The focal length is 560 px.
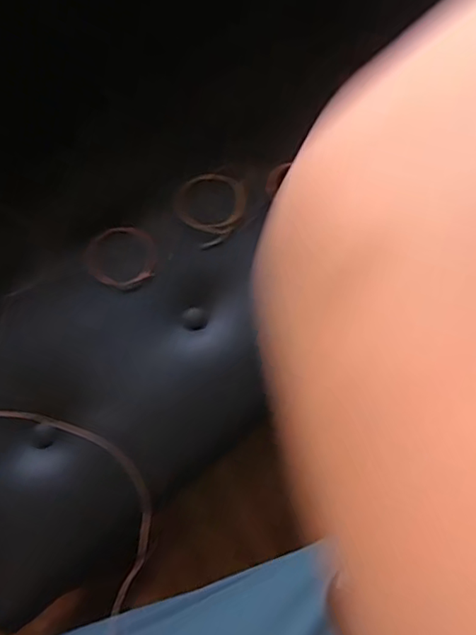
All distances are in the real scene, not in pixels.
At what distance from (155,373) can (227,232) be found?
14.2cm

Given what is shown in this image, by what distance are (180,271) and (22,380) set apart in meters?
0.163

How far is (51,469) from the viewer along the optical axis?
475 millimetres

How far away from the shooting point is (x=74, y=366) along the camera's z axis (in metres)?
0.478

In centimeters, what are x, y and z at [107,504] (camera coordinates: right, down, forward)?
(-11.5, 16.5, 48.6)

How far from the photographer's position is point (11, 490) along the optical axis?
46.5 cm

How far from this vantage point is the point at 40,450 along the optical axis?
1.557 feet

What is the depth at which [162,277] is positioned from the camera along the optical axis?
1.648ft

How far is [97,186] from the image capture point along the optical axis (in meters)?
0.544

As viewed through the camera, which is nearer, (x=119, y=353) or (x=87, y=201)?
(x=119, y=353)

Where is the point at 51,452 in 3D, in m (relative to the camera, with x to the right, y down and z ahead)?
(-0.160, 0.116, 0.476)

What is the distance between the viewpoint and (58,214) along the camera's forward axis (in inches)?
21.43

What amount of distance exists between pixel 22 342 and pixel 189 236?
171 mm

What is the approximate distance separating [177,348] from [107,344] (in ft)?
0.196

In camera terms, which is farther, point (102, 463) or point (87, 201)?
point (87, 201)

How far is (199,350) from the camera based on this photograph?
0.494 metres

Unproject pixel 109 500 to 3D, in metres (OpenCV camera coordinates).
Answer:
(-0.114, 0.162, 0.487)

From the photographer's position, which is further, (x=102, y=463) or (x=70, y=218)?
(x=70, y=218)

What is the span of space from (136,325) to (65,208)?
14.6cm

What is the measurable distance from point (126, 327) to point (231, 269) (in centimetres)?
10.6

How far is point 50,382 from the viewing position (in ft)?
1.544
